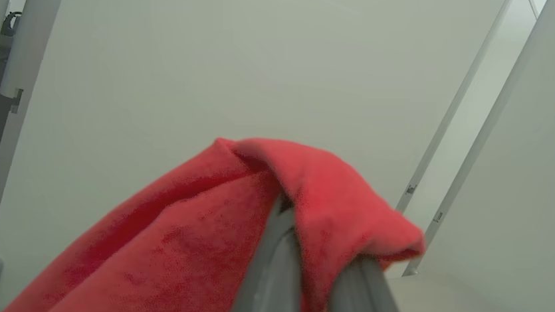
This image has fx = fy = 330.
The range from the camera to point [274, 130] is 68.8 centimeters.
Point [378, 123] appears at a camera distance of 86.4 centimeters.
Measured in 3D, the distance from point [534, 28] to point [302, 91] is 75.6 centimeters.
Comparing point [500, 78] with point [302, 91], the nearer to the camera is point [302, 91].
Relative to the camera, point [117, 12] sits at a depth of 46.0 centimeters.
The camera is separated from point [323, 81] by 69.8 centimeters.
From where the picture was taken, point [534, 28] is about 84.9 centimeters away.
